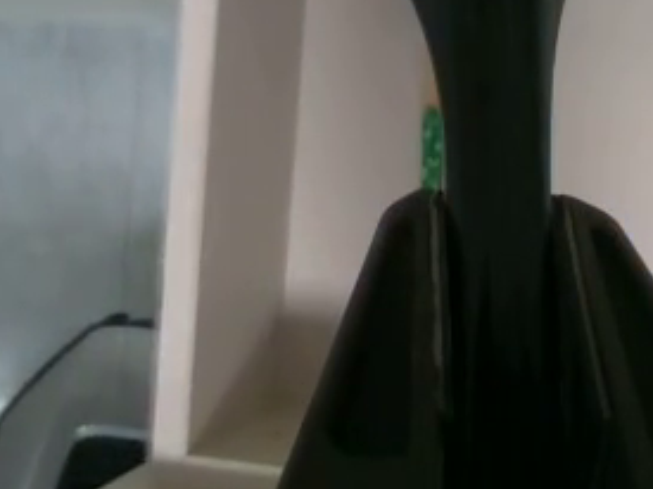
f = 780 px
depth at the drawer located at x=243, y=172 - 46 cm
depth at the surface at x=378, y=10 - 51 cm
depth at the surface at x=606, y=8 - 46 cm
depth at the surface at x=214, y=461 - 39 cm
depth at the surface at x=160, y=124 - 96 cm
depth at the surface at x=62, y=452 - 72 cm
